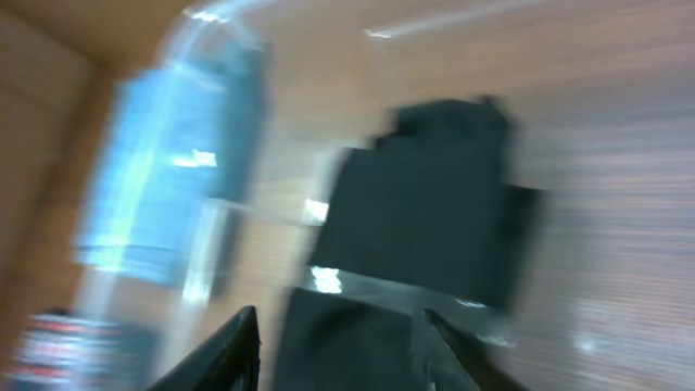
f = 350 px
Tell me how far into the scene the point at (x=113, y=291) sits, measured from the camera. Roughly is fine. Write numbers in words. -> three hundred seventy-five millimetres
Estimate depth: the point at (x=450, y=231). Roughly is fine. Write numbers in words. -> one hundred sixty-four millimetres
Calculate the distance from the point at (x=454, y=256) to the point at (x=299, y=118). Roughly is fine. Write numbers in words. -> two hundred sixteen millimetres
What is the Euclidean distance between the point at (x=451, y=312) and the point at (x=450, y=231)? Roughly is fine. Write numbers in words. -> thirty-six millimetres
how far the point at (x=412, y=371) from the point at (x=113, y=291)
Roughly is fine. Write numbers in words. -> three hundred fifty-nine millimetres
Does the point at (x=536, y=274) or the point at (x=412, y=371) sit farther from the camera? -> the point at (x=536, y=274)
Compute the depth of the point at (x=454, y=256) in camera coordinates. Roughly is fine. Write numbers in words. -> one hundred fifty-nine millimetres
